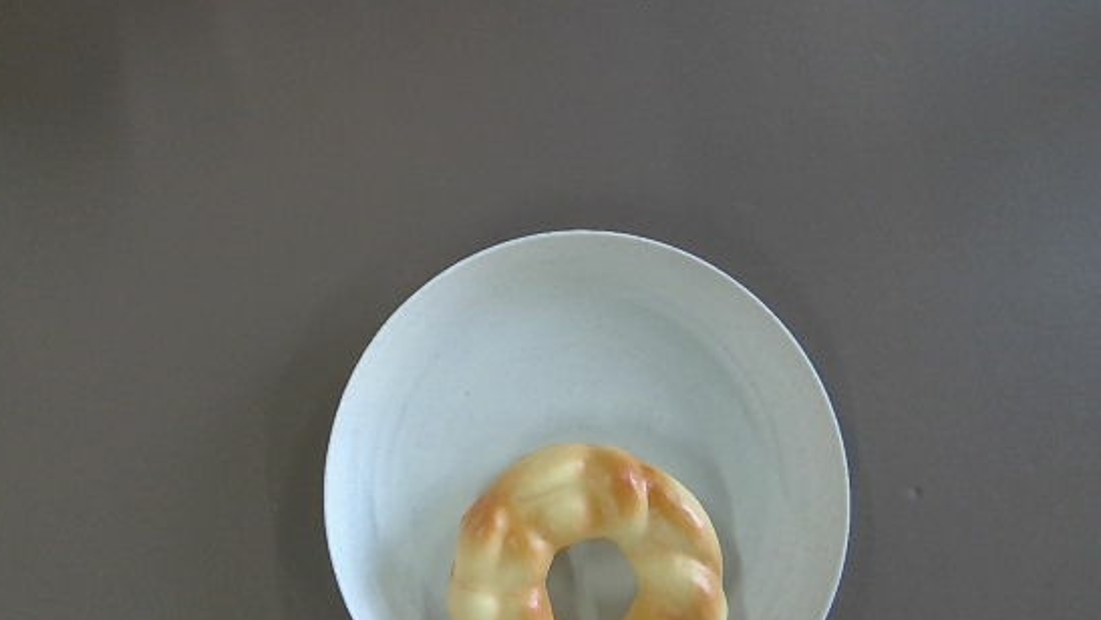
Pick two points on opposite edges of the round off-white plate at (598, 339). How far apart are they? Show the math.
Actual size ≈ 20.2 cm
Edges: (325, 492), (848, 492)
Apparent size = 848 - 325 = 523 px
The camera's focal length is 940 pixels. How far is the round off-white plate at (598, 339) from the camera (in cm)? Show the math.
Depth = focal length * actual size / apparent size = 940 * 20.2 / 523 = 36.3 cm
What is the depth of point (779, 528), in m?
0.370
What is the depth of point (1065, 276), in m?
0.403
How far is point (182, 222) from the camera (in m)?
0.389
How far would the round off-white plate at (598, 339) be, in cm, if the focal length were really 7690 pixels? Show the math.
Depth = focal length * actual size / apparent size = 7690 * 20.2 / 523 = 297.0 cm
